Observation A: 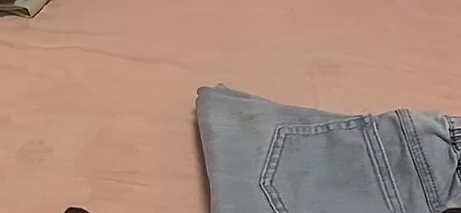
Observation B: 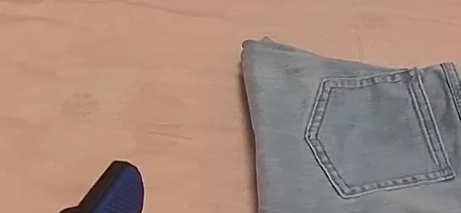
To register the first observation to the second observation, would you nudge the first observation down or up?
up

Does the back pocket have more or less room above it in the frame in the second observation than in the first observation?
less

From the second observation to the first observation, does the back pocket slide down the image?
yes

